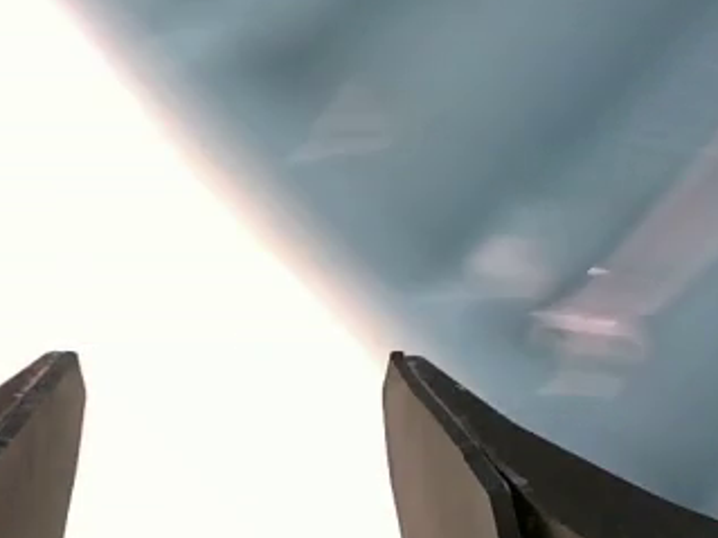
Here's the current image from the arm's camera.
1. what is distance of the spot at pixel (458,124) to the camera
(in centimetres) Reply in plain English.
Seen from the camera, the spot at pixel (458,124) lies at a depth of 34.5 cm.
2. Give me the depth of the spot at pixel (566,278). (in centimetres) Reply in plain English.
The camera is separated from the spot at pixel (566,278) by 35.7 cm.
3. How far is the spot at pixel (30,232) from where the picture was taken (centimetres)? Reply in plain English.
The distance between the lens and the spot at pixel (30,232) is 32.3 cm.
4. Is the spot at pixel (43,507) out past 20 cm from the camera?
No
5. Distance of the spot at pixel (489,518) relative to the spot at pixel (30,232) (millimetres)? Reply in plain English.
The distance of the spot at pixel (30,232) from the spot at pixel (489,518) is about 274 mm.
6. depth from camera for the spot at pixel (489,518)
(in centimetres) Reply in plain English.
The range from the camera to the spot at pixel (489,518) is 8.8 cm.
